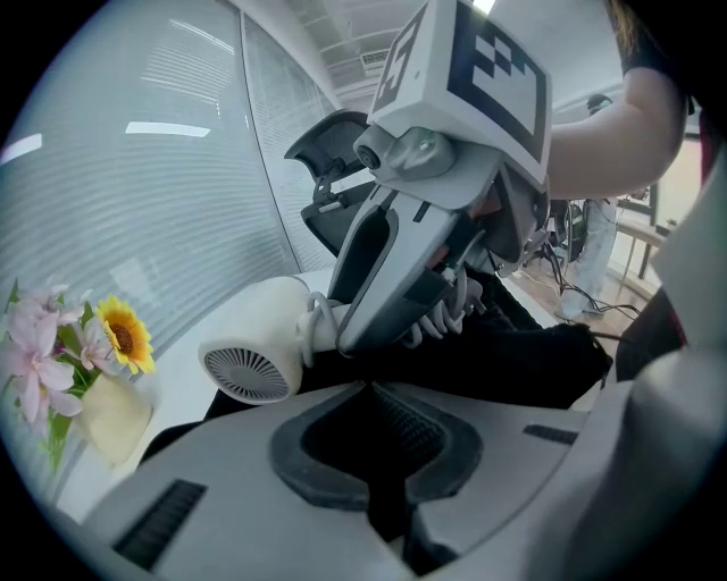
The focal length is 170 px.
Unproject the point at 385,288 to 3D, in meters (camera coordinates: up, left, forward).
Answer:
(0.001, -0.011, 0.098)

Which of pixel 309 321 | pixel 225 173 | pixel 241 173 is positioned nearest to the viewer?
pixel 309 321

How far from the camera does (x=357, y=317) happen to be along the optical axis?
0.109 metres

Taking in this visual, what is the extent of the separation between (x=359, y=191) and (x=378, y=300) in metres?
0.402

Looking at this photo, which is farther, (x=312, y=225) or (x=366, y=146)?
(x=312, y=225)

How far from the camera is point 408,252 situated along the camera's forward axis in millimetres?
91

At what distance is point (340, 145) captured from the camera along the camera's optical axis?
380mm

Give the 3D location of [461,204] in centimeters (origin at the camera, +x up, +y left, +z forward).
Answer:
(3.8, -4.2, 6.5)

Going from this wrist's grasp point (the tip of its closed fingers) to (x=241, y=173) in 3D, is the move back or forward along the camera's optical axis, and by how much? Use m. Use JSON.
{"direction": "forward", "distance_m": 0.346}

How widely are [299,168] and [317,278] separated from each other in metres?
0.807

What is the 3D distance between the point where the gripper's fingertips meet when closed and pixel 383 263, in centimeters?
7.0

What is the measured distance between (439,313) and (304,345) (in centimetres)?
9.9

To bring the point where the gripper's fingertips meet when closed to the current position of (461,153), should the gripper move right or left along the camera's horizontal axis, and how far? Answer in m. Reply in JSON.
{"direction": "right", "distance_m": 0.041}

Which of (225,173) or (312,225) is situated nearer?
(225,173)

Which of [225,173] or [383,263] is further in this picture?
[225,173]

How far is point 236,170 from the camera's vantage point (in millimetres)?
435

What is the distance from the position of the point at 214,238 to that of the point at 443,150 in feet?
1.890

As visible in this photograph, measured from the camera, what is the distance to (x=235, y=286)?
1.471 ft

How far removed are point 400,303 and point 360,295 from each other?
0.090 ft

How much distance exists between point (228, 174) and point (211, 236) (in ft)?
0.774

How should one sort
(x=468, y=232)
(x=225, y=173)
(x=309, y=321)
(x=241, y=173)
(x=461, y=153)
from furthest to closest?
(x=241, y=173), (x=225, y=173), (x=309, y=321), (x=468, y=232), (x=461, y=153)

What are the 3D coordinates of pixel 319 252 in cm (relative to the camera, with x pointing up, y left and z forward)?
(21.9, 26.6, 94.1)

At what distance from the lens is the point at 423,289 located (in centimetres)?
9.5

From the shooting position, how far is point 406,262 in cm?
9.1

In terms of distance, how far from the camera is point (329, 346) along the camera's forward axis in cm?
11.1

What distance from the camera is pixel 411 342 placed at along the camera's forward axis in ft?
0.408

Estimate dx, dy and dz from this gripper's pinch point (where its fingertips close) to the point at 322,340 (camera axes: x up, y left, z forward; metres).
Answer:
(0.019, 0.038, 0.001)
